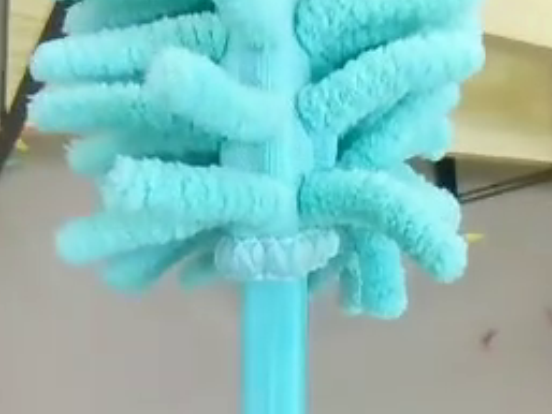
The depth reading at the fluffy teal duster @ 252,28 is 10.2 cm.
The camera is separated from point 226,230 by 10.7 cm.
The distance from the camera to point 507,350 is 71.2 cm.
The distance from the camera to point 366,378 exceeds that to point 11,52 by 24.5 cm.
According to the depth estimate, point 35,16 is 40.4 cm from the camera.
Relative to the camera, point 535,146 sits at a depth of 54.8 cm.
